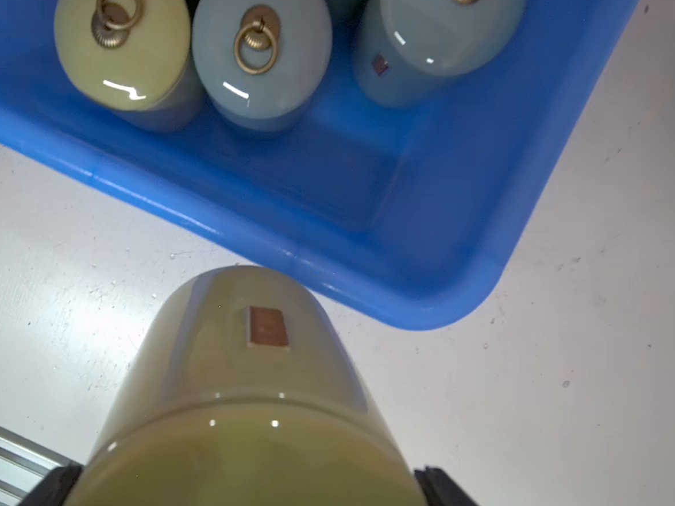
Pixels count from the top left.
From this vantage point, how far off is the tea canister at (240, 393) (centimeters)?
7.0 cm.
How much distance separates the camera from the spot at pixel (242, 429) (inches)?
2.6 in.
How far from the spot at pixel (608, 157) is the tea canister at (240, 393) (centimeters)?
38.6 cm.
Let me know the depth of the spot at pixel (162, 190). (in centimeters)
18.3 cm.
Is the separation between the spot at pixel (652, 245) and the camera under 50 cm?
Yep.
